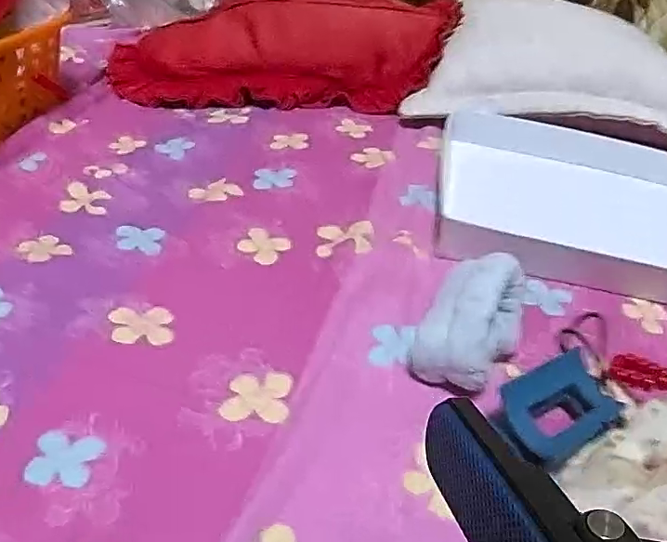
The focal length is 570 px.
Please tell me the depth of point (516, 416) as seen from the camera. I need it in cm. Just the number.
Answer: 25.9
When you look at this picture and think about how far things are from the camera, which would you say is nearer, point (120, 250) or point (634, 116)?
Answer: point (120, 250)
What distance is point (517, 513) from the camera at, in cm? Just the number.
Answer: 8.1
